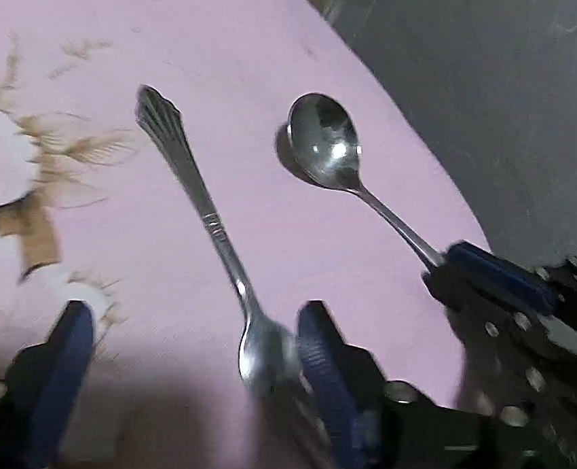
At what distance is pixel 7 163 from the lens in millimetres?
127

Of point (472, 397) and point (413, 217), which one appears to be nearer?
point (472, 397)

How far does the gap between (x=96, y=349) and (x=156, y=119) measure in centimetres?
10.4

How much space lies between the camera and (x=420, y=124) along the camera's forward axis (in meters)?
0.88

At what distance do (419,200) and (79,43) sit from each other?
197mm

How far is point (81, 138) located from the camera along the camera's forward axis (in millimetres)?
151

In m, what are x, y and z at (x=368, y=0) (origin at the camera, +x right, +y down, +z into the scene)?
(0.223, -0.551, 0.887)

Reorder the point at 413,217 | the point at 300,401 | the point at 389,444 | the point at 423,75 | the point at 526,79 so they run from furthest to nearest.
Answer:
the point at 423,75, the point at 526,79, the point at 413,217, the point at 300,401, the point at 389,444

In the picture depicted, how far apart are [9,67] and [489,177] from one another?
0.82 meters

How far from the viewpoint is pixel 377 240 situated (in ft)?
0.64

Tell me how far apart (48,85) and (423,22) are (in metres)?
0.87

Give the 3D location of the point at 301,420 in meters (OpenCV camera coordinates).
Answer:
(0.007, 0.065, 0.137)

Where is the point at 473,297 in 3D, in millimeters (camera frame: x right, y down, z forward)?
(82, 28, 169)

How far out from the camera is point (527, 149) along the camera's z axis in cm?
68.6

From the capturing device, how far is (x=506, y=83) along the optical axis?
2.262 ft

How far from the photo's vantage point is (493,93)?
0.72 m

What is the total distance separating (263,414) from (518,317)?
10.5 centimetres

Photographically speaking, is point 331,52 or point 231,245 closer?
point 231,245

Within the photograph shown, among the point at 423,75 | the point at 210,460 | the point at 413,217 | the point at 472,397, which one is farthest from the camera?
the point at 423,75

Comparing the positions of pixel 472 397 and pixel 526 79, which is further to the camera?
pixel 526 79

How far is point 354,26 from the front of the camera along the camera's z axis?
37.45 inches

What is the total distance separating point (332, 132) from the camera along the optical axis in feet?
0.61
